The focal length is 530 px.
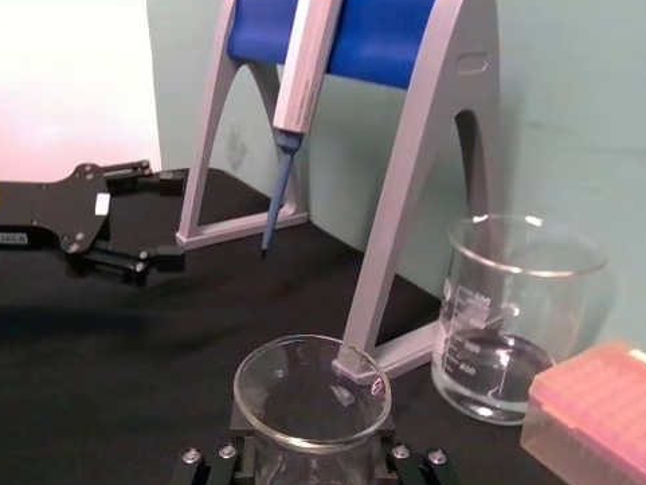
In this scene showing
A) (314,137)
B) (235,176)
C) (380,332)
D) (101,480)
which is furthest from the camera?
(235,176)

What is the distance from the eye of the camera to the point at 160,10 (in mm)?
914

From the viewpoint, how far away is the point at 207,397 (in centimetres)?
36.2

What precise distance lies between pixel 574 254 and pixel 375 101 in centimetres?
25.4

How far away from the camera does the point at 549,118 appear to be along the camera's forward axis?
0.38 metres

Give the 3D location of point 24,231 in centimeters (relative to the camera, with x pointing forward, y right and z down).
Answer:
(32.4, -19.0, -0.7)

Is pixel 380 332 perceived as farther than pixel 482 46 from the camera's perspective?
Yes

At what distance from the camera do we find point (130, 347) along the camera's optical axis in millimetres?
407

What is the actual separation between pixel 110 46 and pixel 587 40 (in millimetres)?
861

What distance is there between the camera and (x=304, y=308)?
1.559 ft

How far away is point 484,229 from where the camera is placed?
1.261ft

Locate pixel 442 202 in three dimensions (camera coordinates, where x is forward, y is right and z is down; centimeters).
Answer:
(48.2, 10.6, -3.6)

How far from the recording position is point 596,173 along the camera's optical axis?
1.192 ft

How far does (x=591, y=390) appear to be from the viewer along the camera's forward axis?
0.32 m

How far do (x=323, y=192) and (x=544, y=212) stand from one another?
28.4cm

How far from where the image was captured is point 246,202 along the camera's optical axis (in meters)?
0.71

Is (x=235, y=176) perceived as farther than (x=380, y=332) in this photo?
Yes

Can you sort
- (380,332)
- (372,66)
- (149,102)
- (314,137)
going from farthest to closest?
(149,102) > (314,137) > (380,332) > (372,66)

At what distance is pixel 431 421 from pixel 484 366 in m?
0.05

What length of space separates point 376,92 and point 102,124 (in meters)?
0.69

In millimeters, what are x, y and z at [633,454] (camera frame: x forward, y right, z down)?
(280, 158, 109)

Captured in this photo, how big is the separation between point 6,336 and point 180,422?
0.18m
